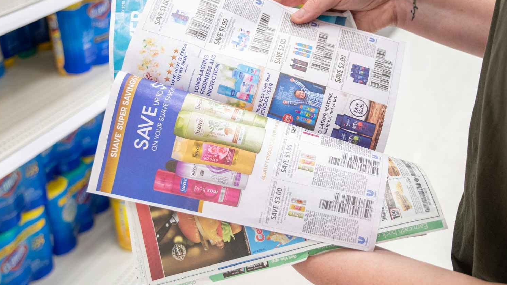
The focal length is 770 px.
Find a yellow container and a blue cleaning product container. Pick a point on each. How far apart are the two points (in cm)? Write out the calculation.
Yellow container: pixel (121, 223), depth ≈ 196.2 cm
Blue cleaning product container: pixel (10, 264), depth ≈ 172.1 cm
Difference in the image plane ≈ 20.8 cm
Depth difference = 196.2 − 172.1 = 24.1 cm
Total distance = √(difference in the image plane² + depth difference²) = √(20.8² + 24.1²) = 31.8 cm
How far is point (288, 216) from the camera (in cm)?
115.4
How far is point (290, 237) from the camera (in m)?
1.167
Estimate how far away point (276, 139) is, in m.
1.171
